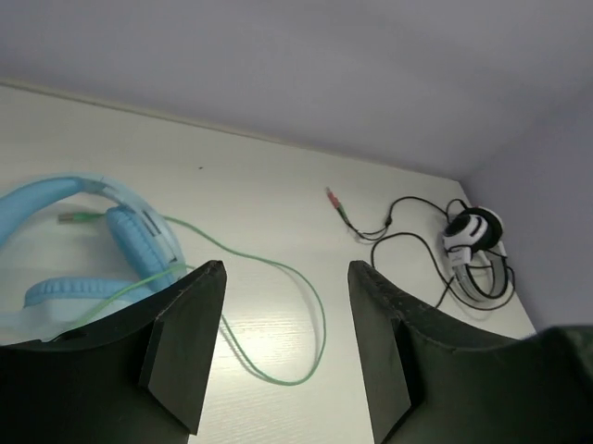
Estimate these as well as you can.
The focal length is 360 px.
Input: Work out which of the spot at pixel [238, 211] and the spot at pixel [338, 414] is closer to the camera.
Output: the spot at pixel [338, 414]
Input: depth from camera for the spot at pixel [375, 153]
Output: 825 mm
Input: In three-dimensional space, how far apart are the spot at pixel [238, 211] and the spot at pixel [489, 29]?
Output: 517 mm
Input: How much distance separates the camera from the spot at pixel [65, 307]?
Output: 310 mm
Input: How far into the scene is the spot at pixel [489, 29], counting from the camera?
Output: 601 mm
